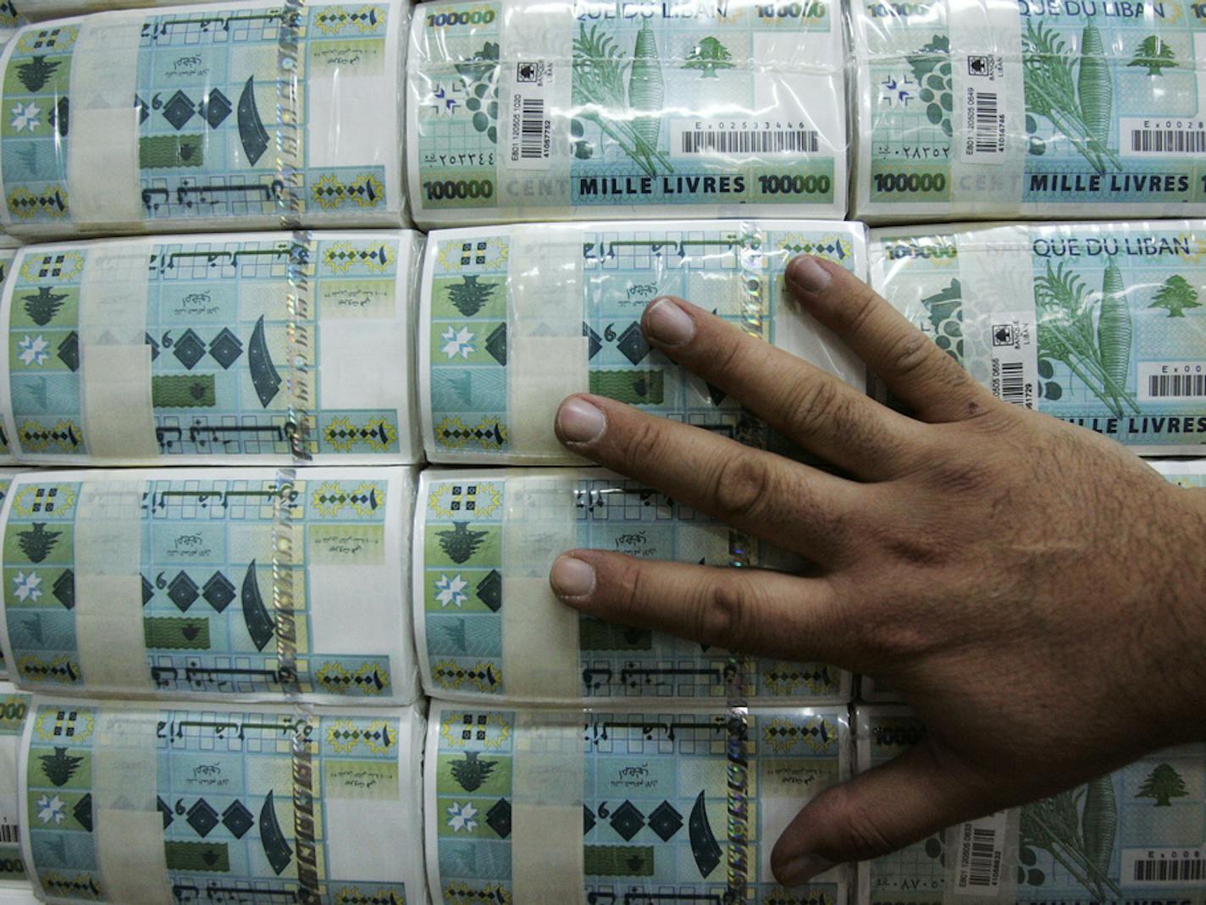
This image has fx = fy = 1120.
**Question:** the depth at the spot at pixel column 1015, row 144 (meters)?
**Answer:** approximately 0.391 meters

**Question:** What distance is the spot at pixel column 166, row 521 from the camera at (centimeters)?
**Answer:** approximately 40.2 centimeters

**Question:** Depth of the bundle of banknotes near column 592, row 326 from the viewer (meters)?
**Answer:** approximately 0.388 meters

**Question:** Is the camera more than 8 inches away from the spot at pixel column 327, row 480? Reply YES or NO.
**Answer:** YES

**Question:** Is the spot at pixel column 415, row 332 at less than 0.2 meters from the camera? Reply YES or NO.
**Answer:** NO

